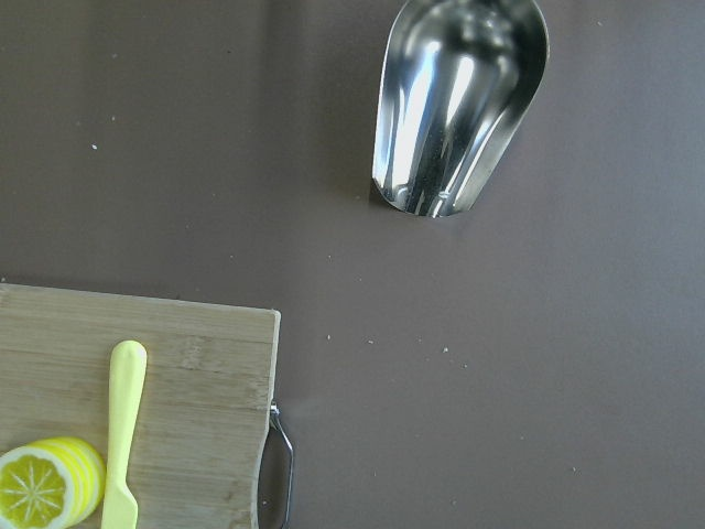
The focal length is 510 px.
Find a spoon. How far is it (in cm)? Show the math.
Location: (466, 60)
Opposite edges: (380, 96), (524, 113)
Size in pixels = √((524 - 380)² + (113 - 96)²) = 145 px
Actual size ≈ 9.0 cm
Distance = focal length · actual size / size in pixels = 510 · 9.0 / 145 = 31.7 cm
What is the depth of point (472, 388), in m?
0.350
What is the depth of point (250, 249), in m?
0.349
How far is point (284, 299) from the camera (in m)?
0.349
